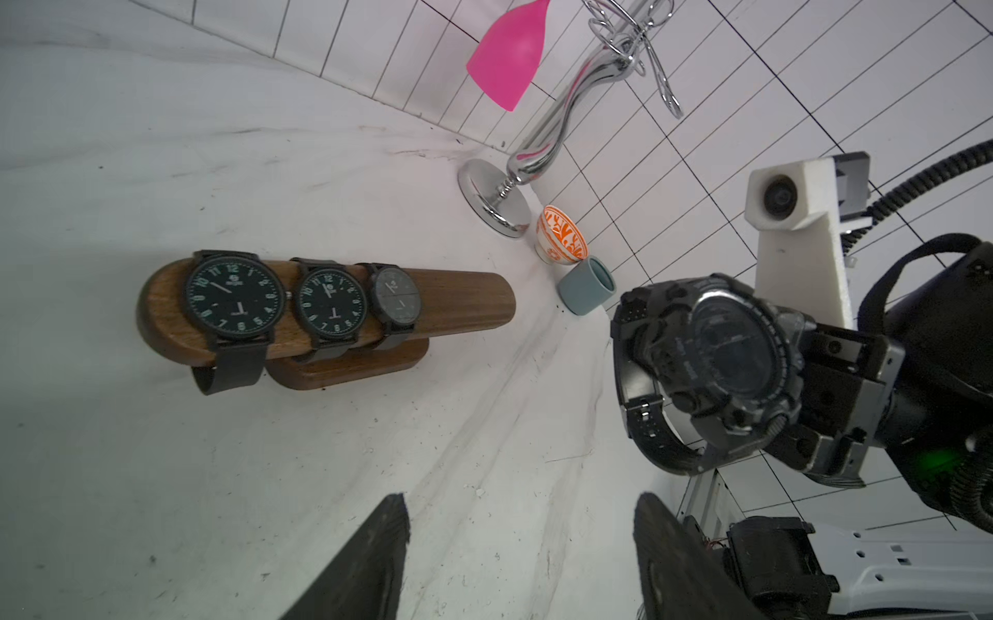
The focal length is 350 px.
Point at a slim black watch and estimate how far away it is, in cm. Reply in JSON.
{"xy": [394, 295], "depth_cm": 22.9}
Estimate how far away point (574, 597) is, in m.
0.317
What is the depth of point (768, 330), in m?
0.126
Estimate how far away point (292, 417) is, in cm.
23.4
